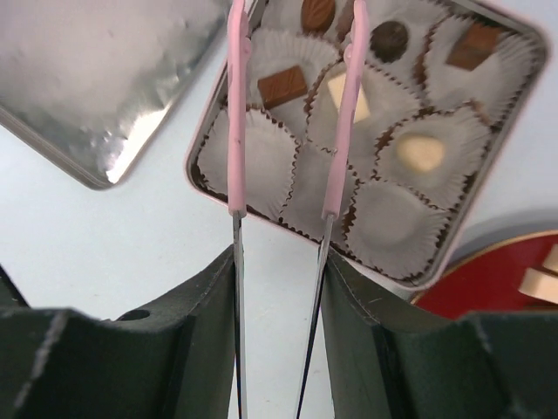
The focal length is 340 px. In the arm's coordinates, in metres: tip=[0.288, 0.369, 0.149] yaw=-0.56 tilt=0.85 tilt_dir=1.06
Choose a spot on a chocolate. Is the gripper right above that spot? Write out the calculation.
Chocolate: pixel (390, 35)
Spot straight below the gripper: (288, 232)
Gap right in the image ≈ 0.073 m
Gap up in the image ≈ 0.139 m
Image right, in the arm's axes = (cos(yaw), sin(yaw)) = (cos(-0.56), sin(-0.56)) = (0.847, -0.531)
Image up, in the arm's axes = (-sin(yaw), cos(yaw)) = (0.531, 0.847)
Move = gap right × image right + gap up × image up = 0.073 × (0.847, -0.531) + 0.139 × (0.531, 0.847) = (0.136, 0.079) m
New position = tip + move = (0.288, 0.369) + (0.136, 0.079) = (0.424, 0.448) m
Length of the move = √(0.136² + 0.079²) = 0.157 m
Lined up (within 0.02 m)? 0.157 ≥ 0.02, so no
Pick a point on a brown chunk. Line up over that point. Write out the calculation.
Brown chunk: pixel (283, 86)
Spot straight below the gripper: (288, 232)
Gap right in the image ≈ -0.004 m
Gap up in the image ≈ 0.104 m
Image right, in the arm's axes = (cos(yaw), sin(yaw)) = (cos(-0.56), sin(-0.56)) = (0.847, -0.531)
Image up, in the arm's axes = (-sin(yaw), cos(yaw)) = (0.531, 0.847)
Move = gap right × image right + gap up × image up = -0.004 × (0.847, -0.531) + 0.104 × (0.531, 0.847) = (0.052, 0.090) m
New position = tip + move = (0.288, 0.369) + (0.052, 0.090) = (0.340, 0.459) m
Length of the move = √(0.052² + 0.090²) = 0.104 m
Lined up before the move (within 0.02 m)? 0.104 ≥ 0.02, so no
